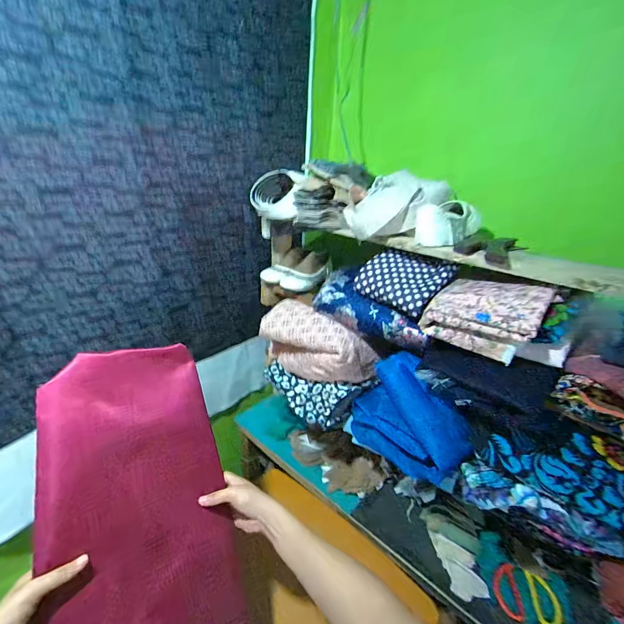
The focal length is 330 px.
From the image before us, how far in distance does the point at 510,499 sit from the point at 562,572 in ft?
1.151

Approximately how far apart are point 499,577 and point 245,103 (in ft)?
4.257

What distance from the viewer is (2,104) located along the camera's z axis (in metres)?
0.573

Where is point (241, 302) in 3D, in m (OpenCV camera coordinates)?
(-0.227, -0.031, 1.084)

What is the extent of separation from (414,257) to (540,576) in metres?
0.745

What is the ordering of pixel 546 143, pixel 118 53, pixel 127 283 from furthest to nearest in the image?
pixel 127 283, pixel 118 53, pixel 546 143

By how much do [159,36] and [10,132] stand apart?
355 millimetres

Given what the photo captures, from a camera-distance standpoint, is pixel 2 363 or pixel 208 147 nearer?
pixel 2 363

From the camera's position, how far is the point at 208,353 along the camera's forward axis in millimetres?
1040

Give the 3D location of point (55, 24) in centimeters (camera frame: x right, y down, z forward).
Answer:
(-44.9, -50.4, 58.6)

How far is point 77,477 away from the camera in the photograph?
439 mm

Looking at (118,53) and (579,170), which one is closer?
(579,170)

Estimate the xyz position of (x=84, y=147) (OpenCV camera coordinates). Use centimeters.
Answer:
(-45.4, -32.8, 66.7)

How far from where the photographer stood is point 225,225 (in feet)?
3.186

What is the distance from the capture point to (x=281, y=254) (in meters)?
1.033

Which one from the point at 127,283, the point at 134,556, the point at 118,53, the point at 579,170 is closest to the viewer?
the point at 134,556

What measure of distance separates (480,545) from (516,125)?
93.2 centimetres

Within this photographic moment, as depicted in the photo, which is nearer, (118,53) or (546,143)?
(546,143)

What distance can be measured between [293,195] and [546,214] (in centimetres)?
54.1

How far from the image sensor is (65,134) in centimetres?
64.0

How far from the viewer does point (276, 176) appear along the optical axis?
0.865 m

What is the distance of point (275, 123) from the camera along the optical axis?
3.198 ft

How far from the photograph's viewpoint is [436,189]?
30.50 inches
